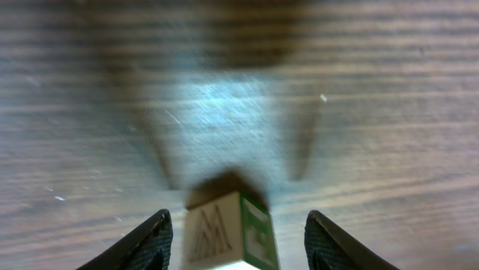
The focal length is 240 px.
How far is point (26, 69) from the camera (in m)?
0.060
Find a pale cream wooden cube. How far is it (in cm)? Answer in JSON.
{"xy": [228, 239], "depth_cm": 9.0}
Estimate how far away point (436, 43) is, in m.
0.062
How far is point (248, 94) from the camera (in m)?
0.070
